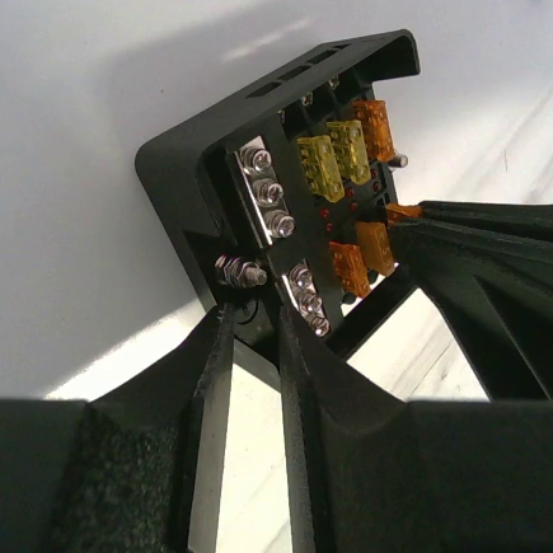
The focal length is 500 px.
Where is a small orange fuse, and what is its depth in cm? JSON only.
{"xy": [370, 113], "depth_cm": 15.3}
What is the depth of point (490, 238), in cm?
13.2
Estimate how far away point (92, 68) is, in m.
0.126
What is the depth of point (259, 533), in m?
0.206
